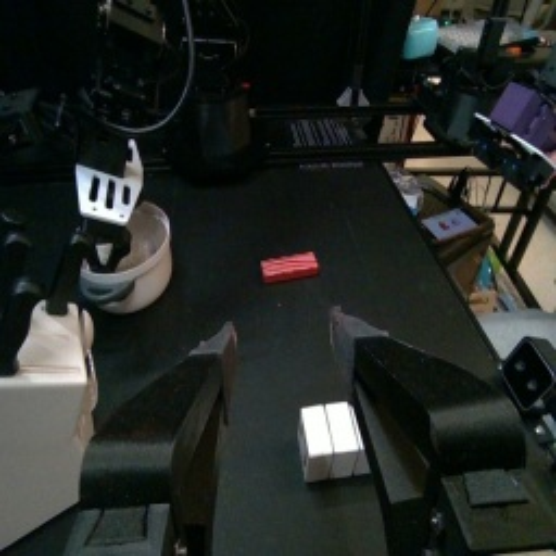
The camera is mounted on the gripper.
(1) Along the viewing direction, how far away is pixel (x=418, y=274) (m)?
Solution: Approximately 0.486 m
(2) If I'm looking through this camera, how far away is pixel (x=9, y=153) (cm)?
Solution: Approximately 62.0 cm
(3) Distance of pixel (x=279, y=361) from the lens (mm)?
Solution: Approximately 393 mm
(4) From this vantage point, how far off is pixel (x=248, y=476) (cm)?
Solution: Approximately 31.5 cm
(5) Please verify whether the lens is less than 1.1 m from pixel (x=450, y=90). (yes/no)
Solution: Yes
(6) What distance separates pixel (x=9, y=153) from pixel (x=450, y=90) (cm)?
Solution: Approximately 82.4 cm
